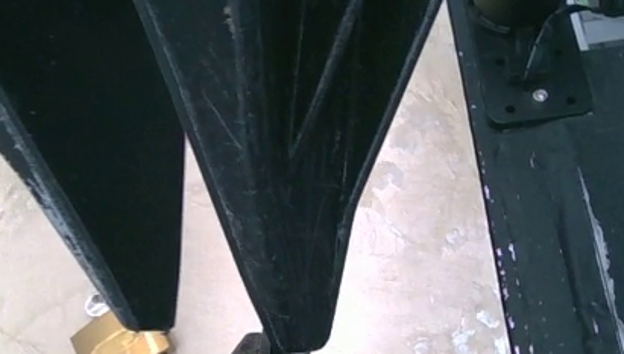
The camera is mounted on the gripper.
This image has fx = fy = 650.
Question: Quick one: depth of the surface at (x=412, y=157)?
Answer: 46.0cm

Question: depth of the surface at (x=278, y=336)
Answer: 11.2cm

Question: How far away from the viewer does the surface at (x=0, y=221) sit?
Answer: 49.0cm

